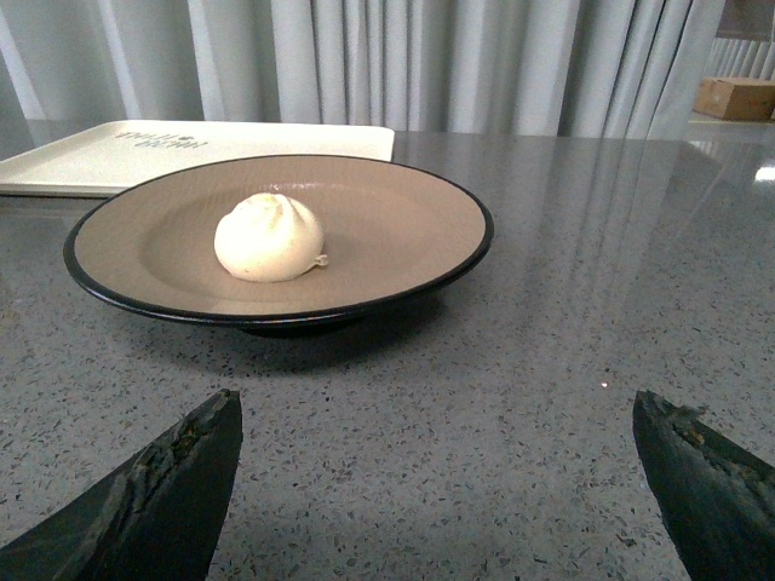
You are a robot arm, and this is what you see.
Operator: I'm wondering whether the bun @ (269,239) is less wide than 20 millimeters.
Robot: no
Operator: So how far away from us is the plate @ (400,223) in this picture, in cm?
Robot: 30.8 centimeters
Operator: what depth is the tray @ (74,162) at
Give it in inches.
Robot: 20.5 inches
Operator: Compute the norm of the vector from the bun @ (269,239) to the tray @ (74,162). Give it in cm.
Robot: 42.1 centimeters
